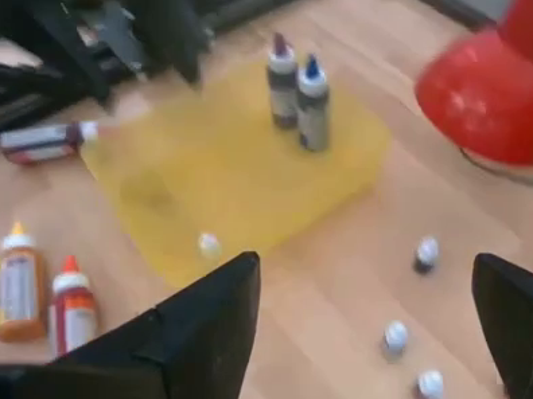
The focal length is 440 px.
Operator: If you push the small bottle at 19,328 toward the centre of the photo, on which side of it are you, right or left?
Robot: Left.
Operator: Which side of the image centre has room free of the small bottle at 19,328, left or right?
Robot: Right.
